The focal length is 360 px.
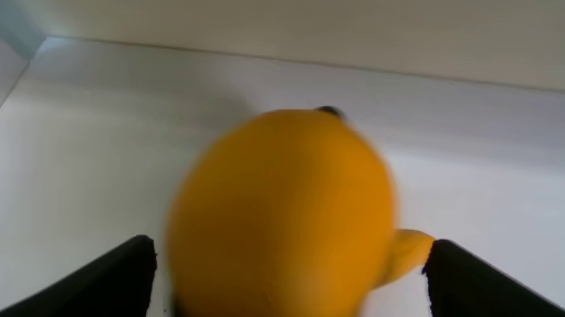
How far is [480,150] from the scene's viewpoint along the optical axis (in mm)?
216

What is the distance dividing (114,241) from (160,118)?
0.084 m

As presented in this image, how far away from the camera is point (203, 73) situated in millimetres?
254

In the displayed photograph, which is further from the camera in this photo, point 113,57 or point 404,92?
point 113,57

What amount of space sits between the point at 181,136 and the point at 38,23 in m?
0.158

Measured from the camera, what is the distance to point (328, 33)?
0.738ft

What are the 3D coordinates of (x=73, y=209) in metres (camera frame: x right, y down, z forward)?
(-0.127, 0.031, 0.212)

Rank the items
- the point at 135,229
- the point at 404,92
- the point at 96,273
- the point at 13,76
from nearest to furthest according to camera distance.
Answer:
the point at 96,273, the point at 135,229, the point at 404,92, the point at 13,76

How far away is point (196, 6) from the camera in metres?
0.226

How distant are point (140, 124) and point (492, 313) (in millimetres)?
222

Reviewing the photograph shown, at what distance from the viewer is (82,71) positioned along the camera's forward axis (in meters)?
0.261

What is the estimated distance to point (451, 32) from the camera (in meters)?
0.208

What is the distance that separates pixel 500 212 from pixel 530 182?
0.027 m

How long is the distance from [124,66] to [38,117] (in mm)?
69

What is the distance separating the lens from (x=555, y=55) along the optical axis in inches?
8.25

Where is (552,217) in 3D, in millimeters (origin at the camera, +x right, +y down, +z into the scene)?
(144, 31, 196)

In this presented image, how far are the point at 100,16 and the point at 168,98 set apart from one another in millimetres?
80

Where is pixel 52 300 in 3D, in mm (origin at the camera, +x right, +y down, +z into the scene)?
(-43, 27, 65)

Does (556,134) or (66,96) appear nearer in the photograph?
(556,134)

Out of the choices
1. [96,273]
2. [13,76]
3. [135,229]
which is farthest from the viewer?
[13,76]

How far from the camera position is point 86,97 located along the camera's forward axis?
250 mm

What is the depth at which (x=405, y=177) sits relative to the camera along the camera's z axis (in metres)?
0.211

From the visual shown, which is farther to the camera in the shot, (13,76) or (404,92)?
(13,76)
